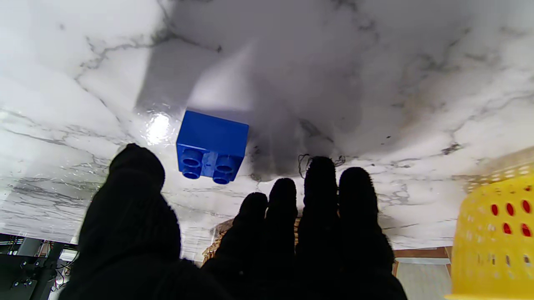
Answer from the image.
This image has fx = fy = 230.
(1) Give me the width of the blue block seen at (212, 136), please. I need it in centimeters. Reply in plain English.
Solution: The span of the blue block seen at (212, 136) from edge to edge is 3.1 cm.
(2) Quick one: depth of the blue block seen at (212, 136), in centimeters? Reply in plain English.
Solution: The blue block seen at (212, 136) lies at roughly 10.7 cm from the camera.
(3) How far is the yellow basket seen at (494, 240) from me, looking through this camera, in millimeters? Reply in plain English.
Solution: The yellow basket seen at (494, 240) appears at a camera distance of 122 mm.
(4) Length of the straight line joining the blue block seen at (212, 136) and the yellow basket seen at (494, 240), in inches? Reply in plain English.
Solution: The estimated distance from the yellow basket seen at (494, 240) to the blue block seen at (212, 136) is 6.3 in.
